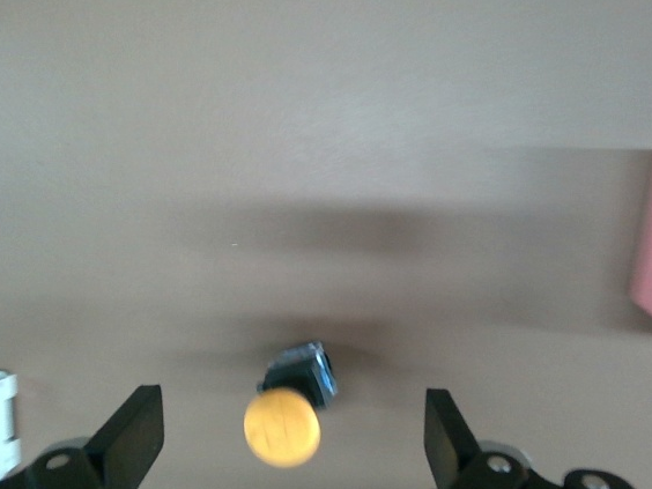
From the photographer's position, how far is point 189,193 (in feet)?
0.968

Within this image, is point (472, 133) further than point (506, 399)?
No

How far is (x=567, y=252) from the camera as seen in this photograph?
0.275 meters

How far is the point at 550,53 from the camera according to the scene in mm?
259

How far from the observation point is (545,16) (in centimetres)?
25.6

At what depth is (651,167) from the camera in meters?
0.262

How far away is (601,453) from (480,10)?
0.956 feet

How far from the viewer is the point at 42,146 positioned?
0.301 metres

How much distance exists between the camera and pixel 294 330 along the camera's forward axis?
0.989ft

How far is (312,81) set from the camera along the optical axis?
0.905 feet

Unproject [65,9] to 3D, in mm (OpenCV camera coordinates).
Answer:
(-169, -152, 285)

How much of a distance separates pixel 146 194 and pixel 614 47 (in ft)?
0.991

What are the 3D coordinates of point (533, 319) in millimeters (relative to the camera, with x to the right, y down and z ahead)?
(132, 48, 284)

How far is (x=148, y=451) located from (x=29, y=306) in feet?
0.791

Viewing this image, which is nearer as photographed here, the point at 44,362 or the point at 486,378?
the point at 486,378

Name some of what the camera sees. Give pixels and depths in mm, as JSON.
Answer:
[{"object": "button", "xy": [282, 425], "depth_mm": 225}]

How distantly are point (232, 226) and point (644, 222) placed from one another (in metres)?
0.255

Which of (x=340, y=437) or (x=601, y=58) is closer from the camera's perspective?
(x=601, y=58)
